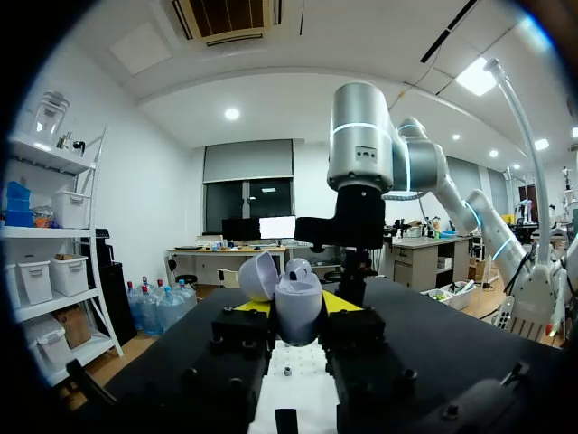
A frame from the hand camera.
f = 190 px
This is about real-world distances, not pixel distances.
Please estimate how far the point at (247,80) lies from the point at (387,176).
1.97 m
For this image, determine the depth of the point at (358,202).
0.22 m
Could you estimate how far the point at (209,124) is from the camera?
2.21 m
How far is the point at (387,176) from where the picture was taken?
0.22 m
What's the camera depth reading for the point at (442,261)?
1.64 m
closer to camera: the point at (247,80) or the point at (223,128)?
The point at (247,80)
